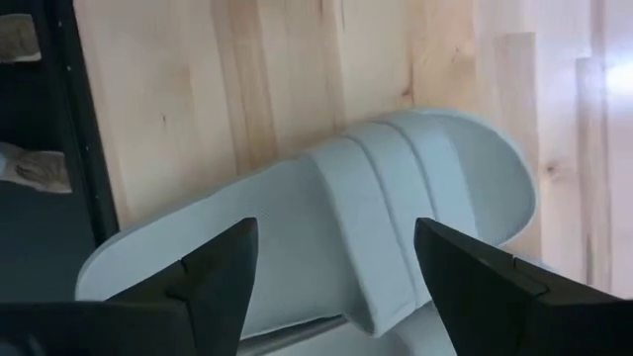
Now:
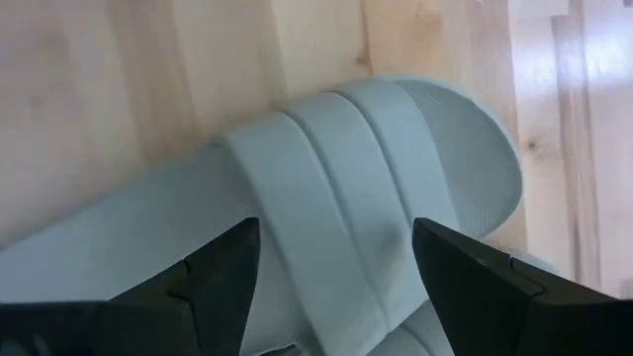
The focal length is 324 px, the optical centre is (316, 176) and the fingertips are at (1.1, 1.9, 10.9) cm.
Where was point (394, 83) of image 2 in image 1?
[430, 116]
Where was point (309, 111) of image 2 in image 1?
[367, 138]
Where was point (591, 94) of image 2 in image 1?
[610, 127]
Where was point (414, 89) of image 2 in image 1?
[447, 122]
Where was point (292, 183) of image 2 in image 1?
[355, 191]
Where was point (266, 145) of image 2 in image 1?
[338, 163]
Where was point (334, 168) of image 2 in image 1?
[385, 182]
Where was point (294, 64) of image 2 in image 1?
[353, 97]
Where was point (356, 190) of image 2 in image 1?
[401, 202]
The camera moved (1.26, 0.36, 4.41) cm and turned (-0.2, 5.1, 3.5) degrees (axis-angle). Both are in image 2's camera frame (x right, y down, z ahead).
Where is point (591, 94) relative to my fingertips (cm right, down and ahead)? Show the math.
In image 1: (610, 127)
Lens distortion: small
Without the rotation = (610, 127) rotated by (0.2, -5.1, -3.5) degrees = (558, 114)
Shift in x = 558 - 591 = -33 px
Pixels from centre = 558 - 316 = 242 px
Depth = (focal length × move right - pixels from centre × move ahead) / shift = (324 × 1.26 - 242 × 4.41) / (-33) = (408.24 - 1067.22) / (-33) = -658.98 / (-33) = 20.0 cm
Right of the camera ≈ 17.3 cm
Down from the camera ≈ -5.1 cm
From the fingertips = (right, down, depth) - fingertips = (17.3, -5.1, 20.0) - (1.1, 1.9, 10.9) = (16.2, -7.0, 9.1) cm
Between the fingers? no
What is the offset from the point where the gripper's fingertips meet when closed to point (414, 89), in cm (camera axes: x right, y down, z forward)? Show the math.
In image 1: (447, 122)
Lens distortion: small
Without the rotation = (447, 122) rotated by (0.2, -5.1, -3.5) degrees = (411, 116)
Shift in y = 116 - 89 = 27 px
Pixels from centre = 116 - 176 = -60 px
Depth = (focal length × move down - pixels from centre × move ahead) / shift = (324 × 0.36 - (-60) × 4.41) / 27 = (116.64 - (-264.6)) / 27 = 381.24 / 27 = 14.1 cm
Right of the camera = (x - centre x) × depth / focal length = (414 - 316) × 14.1 / 324 = 4.3 cm
Down from the camera = (y - centre y) × depth / focal length = (89 - 176) × 14.1 / 324 = -3.8 cm
From the fingertips = (right, down, depth) - fingertips = (4.3, -3.8, 14.1) - (1.1, 1.9, 10.9) = (3.2, -5.7, 3.2) cm
Between the fingers? no
